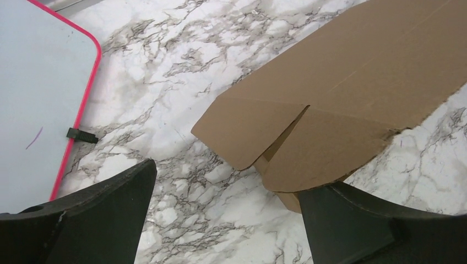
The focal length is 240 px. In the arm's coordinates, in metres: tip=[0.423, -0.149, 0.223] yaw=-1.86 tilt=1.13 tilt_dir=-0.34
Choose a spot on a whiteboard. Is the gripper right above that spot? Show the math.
Whiteboard: at (49, 52)
Where the gripper would land: (215, 183)
Error right in the picture ≈ -0.206 m
Error up in the picture ≈ 0.153 m
Picture right, in the arm's axes = (cos(yaw), sin(yaw)) = (cos(-1.86), sin(-1.86)) = (-0.285, -0.958)
Picture up, in the arm's axes = (-sin(yaw), cos(yaw)) = (0.958, -0.285)
Move = error right * picture right + error up * picture up = -0.206 * (-0.285, -0.958) + 0.153 * (0.958, -0.285) = (0.205, 0.154) m
Goal = tip + move = (0.423, -0.149) + (0.205, 0.154) = (0.628, 0.005) m
Length of the move = sqrt(0.205^2 + 0.154^2) = 0.256 m
Lined up (within 0.02 m)? 0.256 >= 0.02, so no
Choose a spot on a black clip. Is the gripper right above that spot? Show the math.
Black clip: at (75, 134)
Where the gripper would land: (215, 183)
Error right in the picture ≈ -0.183 m
Error up in the picture ≈ 0.060 m
Picture right, in the arm's axes = (cos(yaw), sin(yaw)) = (cos(-1.86), sin(-1.86)) = (-0.285, -0.958)
Picture up, in the arm's axes = (-sin(yaw), cos(yaw)) = (0.958, -0.285)
Move = error right * picture right + error up * picture up = -0.183 * (-0.285, -0.958) + 0.060 * (0.958, -0.285) = (0.110, 0.158) m
Goal = tip + move = (0.423, -0.149) + (0.110, 0.158) = (0.533, 0.009) m
Length of the move = sqrt(0.110^2 + 0.158^2) = 0.193 m
Lined up (within 0.02 m)? 0.193 >= 0.02, so no
